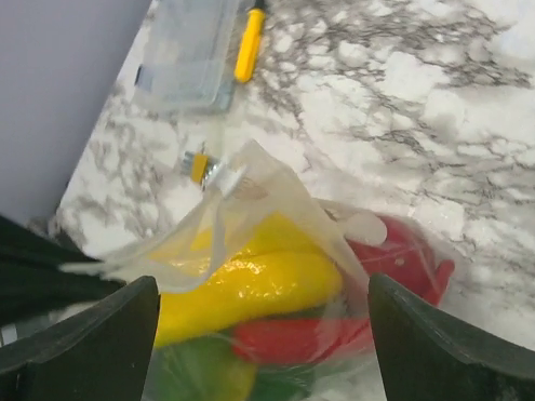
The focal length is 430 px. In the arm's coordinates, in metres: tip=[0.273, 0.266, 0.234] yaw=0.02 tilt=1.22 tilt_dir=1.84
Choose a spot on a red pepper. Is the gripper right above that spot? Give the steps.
Red pepper: pixel (406, 263)
Spot straight below the gripper: (434, 315)
Offset right in the image ~ 0.002 m
Offset up in the image ~ 0.032 m
Image right, in the arm's axes = (cos(yaw), sin(yaw)) = (cos(0.02), sin(0.02)) = (1.000, 0.020)
Image up, in the arm's axes = (-sin(yaw), cos(yaw)) = (-0.020, 1.000)
Move = offset right * image right + offset up * image up = 0.002 * (1.000, 0.020) + 0.032 * (-0.020, 1.000) = (0.001, 0.032) m
Target = tip + move = (0.273, 0.266) + (0.001, 0.032) = (0.274, 0.298) m
Distance to move = sqrt(0.001**2 + 0.032**2) = 0.032 m
Lined up (within 0.02 m)? 0.032 >= 0.02, so no
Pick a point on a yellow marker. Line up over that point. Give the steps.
Yellow marker: pixel (248, 41)
Spot straight below the gripper: (434, 315)
Offset right in the image ~ -0.165 m
Offset up in the image ~ 0.309 m
Image right, in the arm's axes = (cos(yaw), sin(yaw)) = (cos(0.02), sin(0.02)) = (1.000, 0.020)
Image up, in the arm's axes = (-sin(yaw), cos(yaw)) = (-0.020, 1.000)
Move = offset right * image right + offset up * image up = -0.165 * (1.000, 0.020) + 0.309 * (-0.020, 1.000) = (-0.171, 0.306) m
Target = tip + move = (0.273, 0.266) + (-0.171, 0.306) = (0.102, 0.572) m
Distance to move = sqrt((-0.171)**2 + 0.306**2) = 0.351 m
Already lined up (within 0.02 m)? 0.351 >= 0.02, so no
